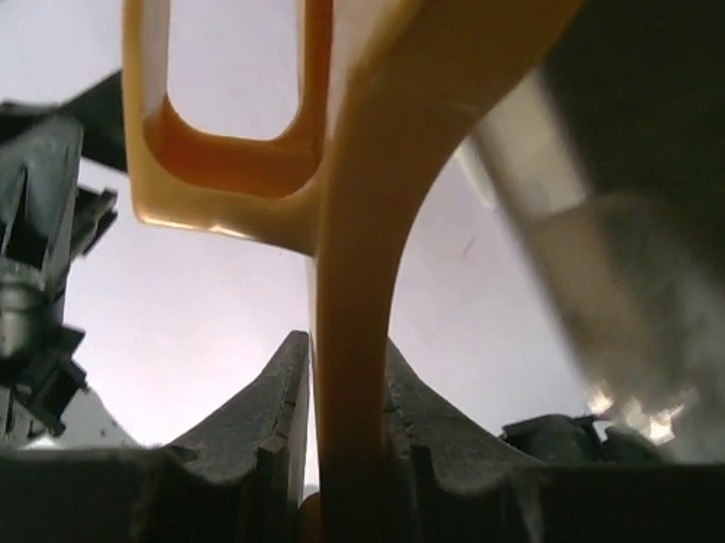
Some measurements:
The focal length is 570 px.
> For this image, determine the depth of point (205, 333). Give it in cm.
85.7 cm
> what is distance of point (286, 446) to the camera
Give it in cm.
8.2 cm
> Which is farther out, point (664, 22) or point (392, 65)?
Point (664, 22)
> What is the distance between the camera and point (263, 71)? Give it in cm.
74.0 cm
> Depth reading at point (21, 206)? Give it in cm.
27.3 cm
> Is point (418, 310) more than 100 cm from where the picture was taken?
No
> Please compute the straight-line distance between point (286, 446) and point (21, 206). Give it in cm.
25.3 cm
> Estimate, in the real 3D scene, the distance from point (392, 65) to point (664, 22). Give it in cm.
9.0 cm
